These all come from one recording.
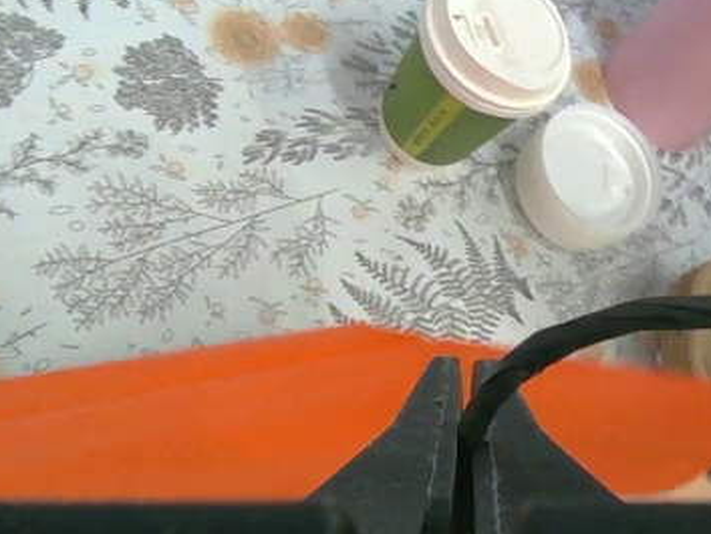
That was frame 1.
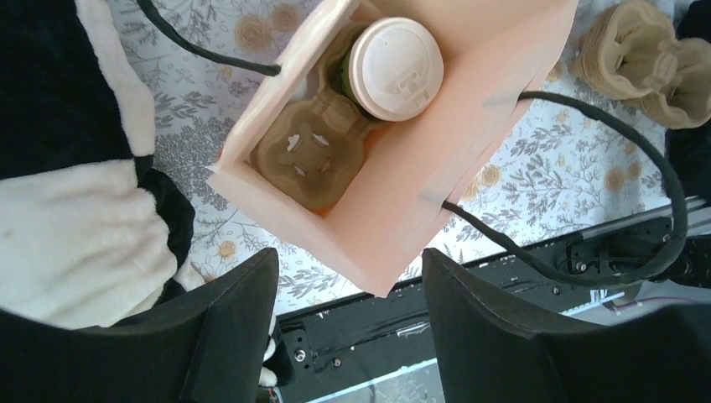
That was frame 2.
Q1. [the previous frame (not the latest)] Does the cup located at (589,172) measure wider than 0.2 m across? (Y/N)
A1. N.

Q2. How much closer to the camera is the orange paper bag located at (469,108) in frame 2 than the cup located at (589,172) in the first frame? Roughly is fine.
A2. 0.30 m.

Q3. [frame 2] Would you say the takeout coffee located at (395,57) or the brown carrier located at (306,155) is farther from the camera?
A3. The brown carrier.

